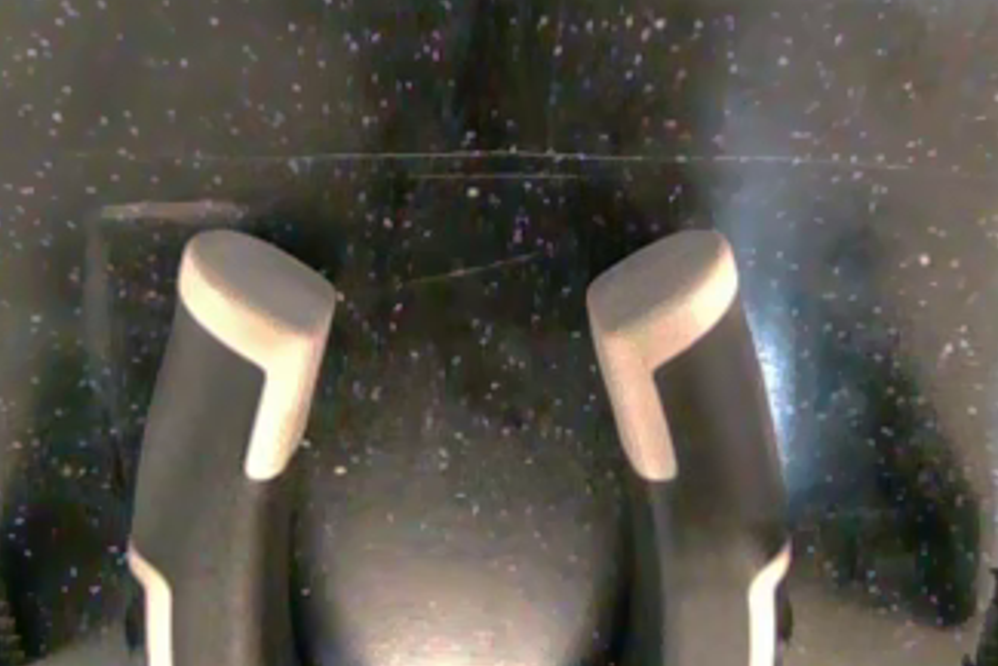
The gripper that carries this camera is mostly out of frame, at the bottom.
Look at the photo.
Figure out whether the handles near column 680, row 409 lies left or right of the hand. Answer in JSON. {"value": "right"}
